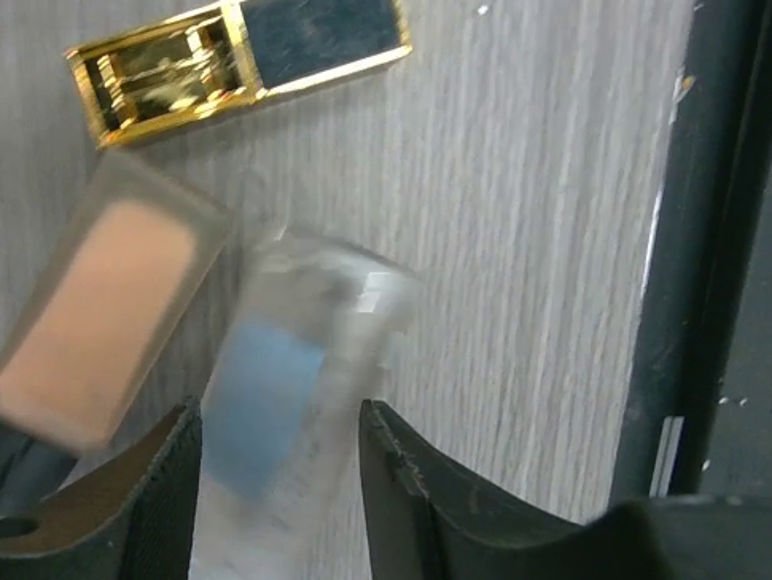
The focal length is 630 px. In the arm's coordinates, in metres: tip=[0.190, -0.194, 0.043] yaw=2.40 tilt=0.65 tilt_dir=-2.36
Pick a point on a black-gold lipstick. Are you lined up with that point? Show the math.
Black-gold lipstick: pixel (239, 48)
Spot straight below the gripper: (283, 372)
Error right in the picture ~ -0.010 m
Error up in the picture ~ 0.082 m
Picture right, in the arm's axes = (cos(yaw), sin(yaw)) = (cos(2.40), sin(2.40)) = (-0.737, 0.675)
Picture up, in the arm's axes = (-sin(yaw), cos(yaw)) = (-0.675, -0.737)
Move = error right * picture right + error up * picture up = -0.010 * (-0.737, 0.675) + 0.082 * (-0.675, -0.737) = (-0.048, -0.067) m
New position = tip + move = (0.190, -0.194) + (-0.048, -0.067) = (0.142, -0.261) m
Distance to move = sqrt((-0.048)**2 + (-0.067)**2) = 0.082 m
Lined up (within 0.02 m)? 0.082 >= 0.02, so no
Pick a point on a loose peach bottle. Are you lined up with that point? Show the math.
Loose peach bottle: pixel (110, 313)
Spot straight below the gripper: (283, 372)
Error right in the picture ~ -0.039 m
Error up in the picture ~ 0.024 m
Picture right, in the arm's axes = (cos(yaw), sin(yaw)) = (cos(2.40), sin(2.40)) = (-0.737, 0.675)
Picture up, in the arm's axes = (-sin(yaw), cos(yaw)) = (-0.675, -0.737)
Move = error right * picture right + error up * picture up = -0.039 * (-0.737, 0.675) + 0.024 * (-0.675, -0.737) = (0.013, -0.044) m
New position = tip + move = (0.190, -0.194) + (0.013, -0.044) = (0.203, -0.238) m
Distance to move = sqrt(0.013**2 + (-0.044)**2) = 0.046 m
Lined up (within 0.02 m)? 0.046 >= 0.02, so no
